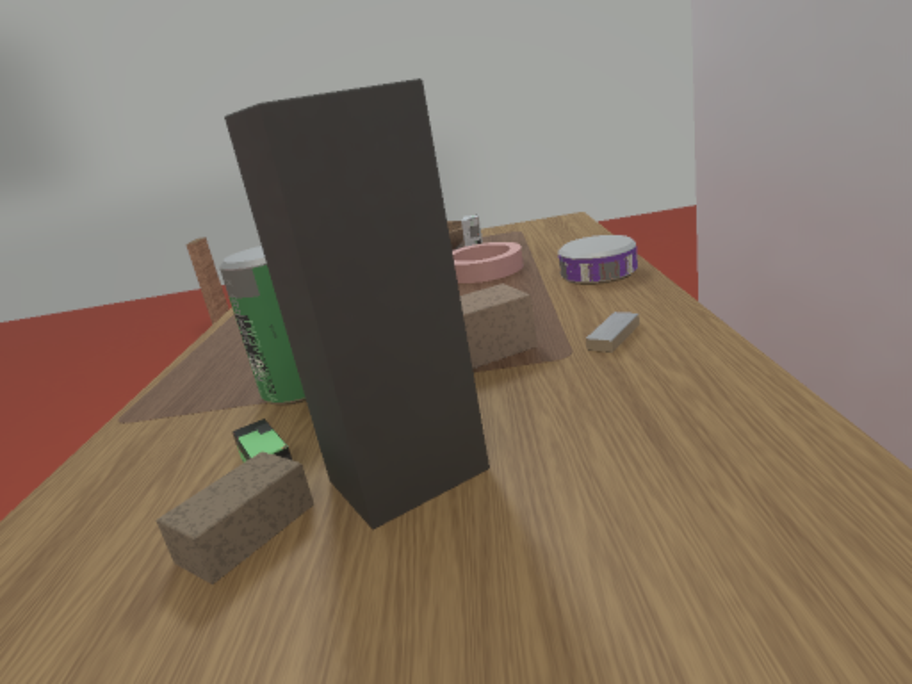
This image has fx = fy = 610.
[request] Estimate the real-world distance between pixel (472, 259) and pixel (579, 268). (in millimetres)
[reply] 201
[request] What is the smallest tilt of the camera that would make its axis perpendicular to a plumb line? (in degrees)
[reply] 21
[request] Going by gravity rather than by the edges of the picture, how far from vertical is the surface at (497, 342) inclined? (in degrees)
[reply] 0
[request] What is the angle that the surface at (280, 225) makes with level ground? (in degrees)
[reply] 90
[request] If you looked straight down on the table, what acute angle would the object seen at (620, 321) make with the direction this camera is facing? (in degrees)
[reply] 39
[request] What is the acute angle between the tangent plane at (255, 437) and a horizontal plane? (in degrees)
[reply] 0
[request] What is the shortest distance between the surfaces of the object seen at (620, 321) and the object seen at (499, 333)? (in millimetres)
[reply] 44
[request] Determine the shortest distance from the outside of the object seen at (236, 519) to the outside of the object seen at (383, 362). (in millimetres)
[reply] 16
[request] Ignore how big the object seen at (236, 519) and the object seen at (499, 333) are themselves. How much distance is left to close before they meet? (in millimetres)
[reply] 180
